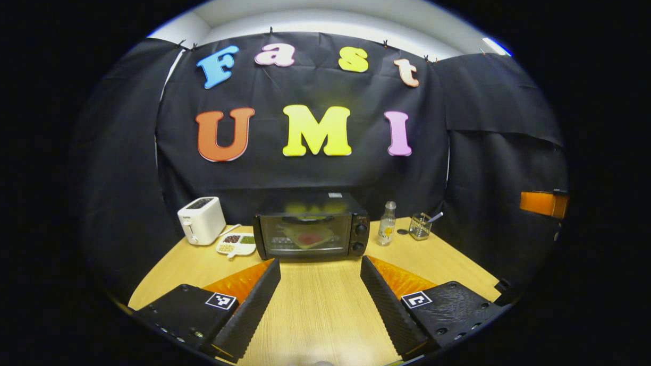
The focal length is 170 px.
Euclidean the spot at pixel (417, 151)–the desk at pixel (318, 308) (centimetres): 98.9
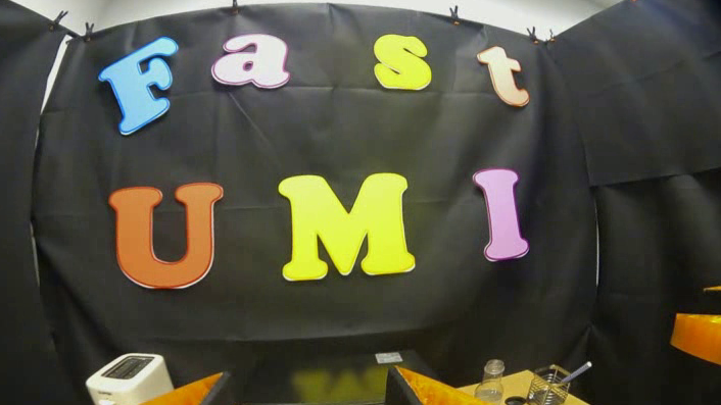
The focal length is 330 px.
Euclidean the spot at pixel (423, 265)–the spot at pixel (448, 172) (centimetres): 30.2
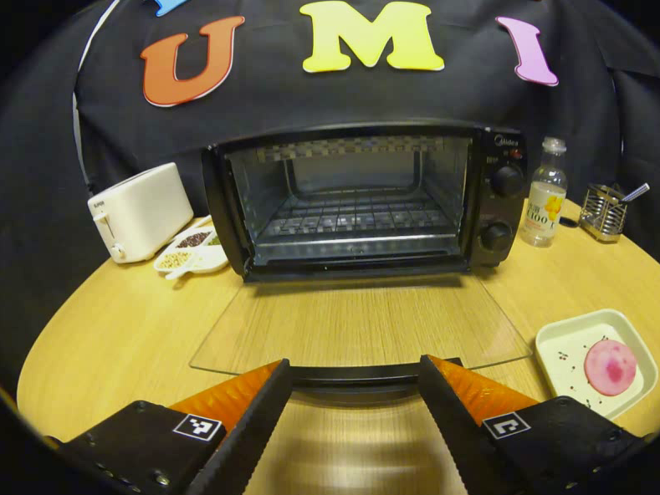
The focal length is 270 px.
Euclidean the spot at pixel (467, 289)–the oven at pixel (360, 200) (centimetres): 23.0
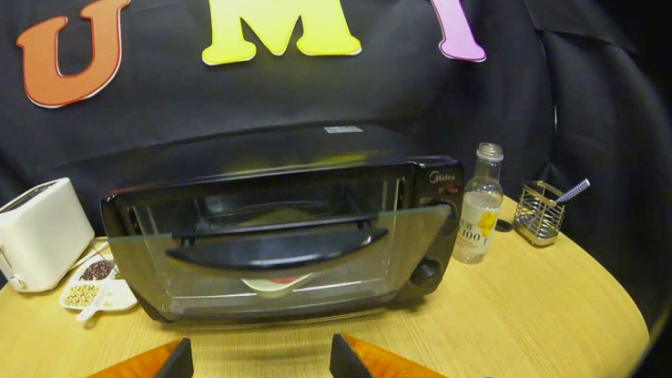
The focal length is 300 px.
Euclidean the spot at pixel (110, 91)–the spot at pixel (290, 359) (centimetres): 62.0
